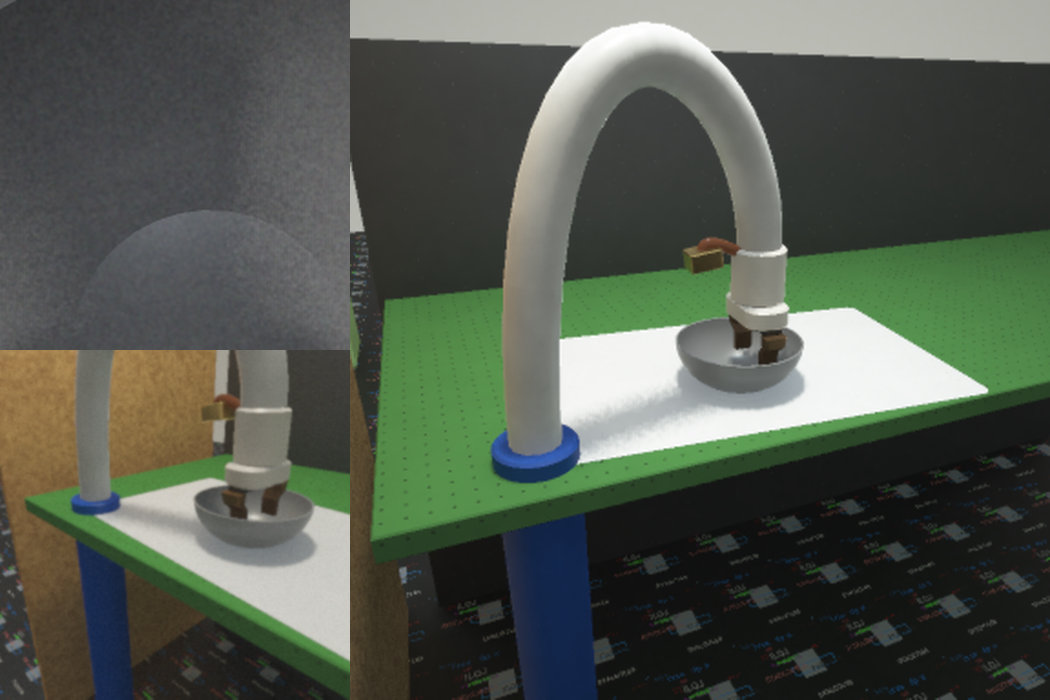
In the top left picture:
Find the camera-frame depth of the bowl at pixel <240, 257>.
16.1 cm

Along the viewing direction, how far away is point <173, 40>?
13.0 cm

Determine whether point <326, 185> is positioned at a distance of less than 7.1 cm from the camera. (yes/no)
No

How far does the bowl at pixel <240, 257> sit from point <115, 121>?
4.5 cm

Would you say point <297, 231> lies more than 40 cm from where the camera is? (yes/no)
No

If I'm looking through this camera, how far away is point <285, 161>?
15.6 cm

